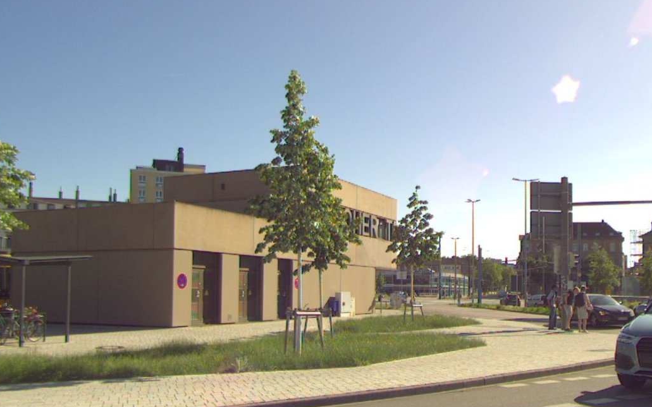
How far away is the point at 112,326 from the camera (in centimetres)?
2207

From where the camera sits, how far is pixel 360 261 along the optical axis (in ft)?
125

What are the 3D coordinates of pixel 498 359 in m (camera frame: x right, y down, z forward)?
(3.35, 2.90, 11.71)

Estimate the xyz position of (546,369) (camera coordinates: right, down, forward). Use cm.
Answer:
(405, 291, 1092)

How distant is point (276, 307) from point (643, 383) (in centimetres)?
2267

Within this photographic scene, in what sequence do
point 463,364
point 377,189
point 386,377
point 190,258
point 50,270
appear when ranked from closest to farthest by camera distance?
point 386,377 → point 463,364 → point 190,258 → point 50,270 → point 377,189

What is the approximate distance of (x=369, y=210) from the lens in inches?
1558

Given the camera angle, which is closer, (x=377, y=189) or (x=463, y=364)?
(x=463, y=364)

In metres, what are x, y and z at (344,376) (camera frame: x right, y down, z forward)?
(0.30, 2.66, 9.74)

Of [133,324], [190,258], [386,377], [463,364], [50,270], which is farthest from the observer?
[50,270]

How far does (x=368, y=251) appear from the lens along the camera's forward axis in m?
39.2

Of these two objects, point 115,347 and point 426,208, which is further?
point 426,208

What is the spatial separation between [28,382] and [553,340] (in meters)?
12.9

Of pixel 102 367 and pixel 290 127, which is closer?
pixel 102 367

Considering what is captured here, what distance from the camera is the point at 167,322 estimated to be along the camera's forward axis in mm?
23480

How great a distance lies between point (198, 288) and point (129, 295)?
2566 mm

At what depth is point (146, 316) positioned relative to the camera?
23.8 m

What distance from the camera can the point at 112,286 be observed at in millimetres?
24776

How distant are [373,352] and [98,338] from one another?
990 centimetres

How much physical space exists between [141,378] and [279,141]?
593 centimetres

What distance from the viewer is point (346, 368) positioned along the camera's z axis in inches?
422

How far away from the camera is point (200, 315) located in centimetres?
2551

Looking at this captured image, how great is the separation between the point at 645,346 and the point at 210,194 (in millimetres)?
28241
